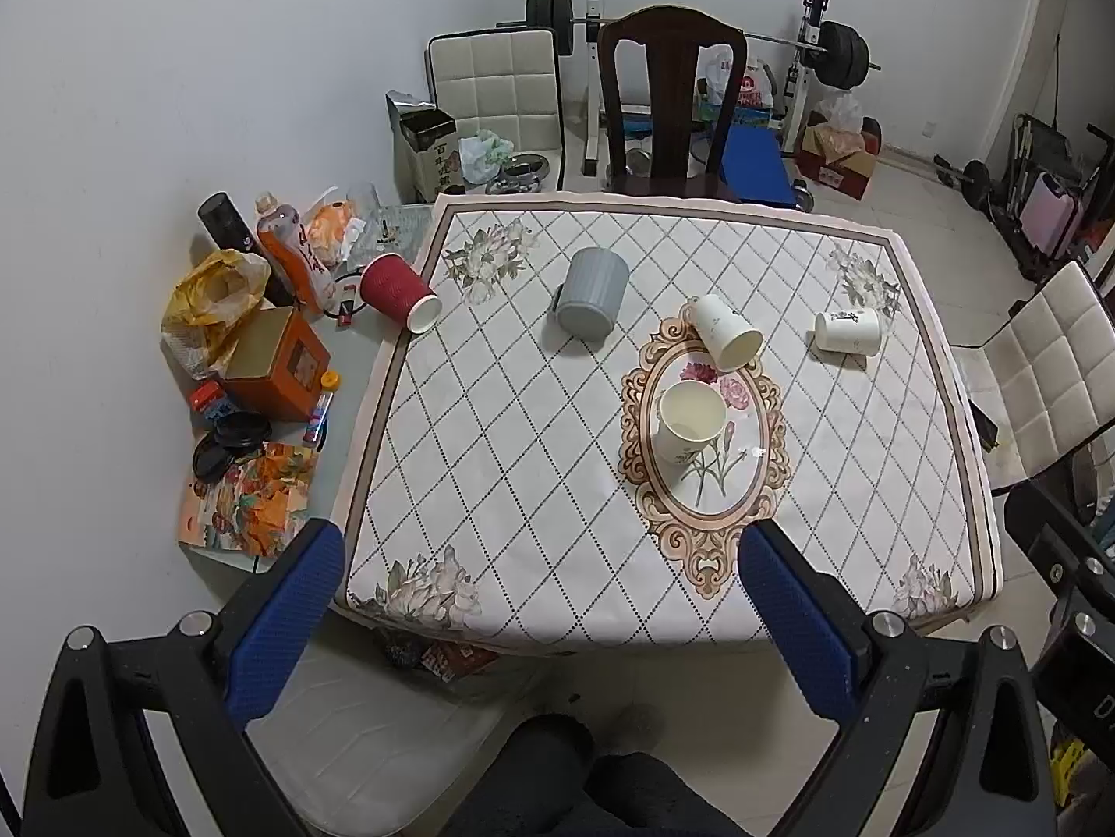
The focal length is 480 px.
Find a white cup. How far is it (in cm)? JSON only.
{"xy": [727, 331], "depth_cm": 55.8}
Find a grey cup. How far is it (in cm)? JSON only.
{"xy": [592, 292], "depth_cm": 59.3}
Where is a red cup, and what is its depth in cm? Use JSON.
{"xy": [399, 299], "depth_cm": 63.4}
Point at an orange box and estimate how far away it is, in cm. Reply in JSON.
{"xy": [276, 365], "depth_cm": 53.5}
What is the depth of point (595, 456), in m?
0.559
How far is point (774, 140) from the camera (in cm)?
171.3
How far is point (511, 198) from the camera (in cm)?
82.4
